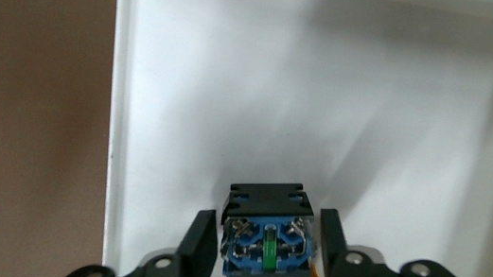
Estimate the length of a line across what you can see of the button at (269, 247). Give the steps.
Real size ≈ 1.6 cm
Opposite edges: (269, 227), (269, 271)
Size in pixels = 271 - 227 = 44 px
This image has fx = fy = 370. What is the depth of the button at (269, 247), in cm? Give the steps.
Depth = focal length * real size / size in pixels = 370 * 1.6 / 44 = 13.5 cm
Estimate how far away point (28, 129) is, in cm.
35.7
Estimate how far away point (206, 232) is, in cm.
14.0
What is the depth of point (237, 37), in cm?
14.7
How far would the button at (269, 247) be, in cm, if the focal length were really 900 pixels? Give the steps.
Depth = focal length * real size / size in pixels = 900 * 1.6 / 44 = 32.7 cm
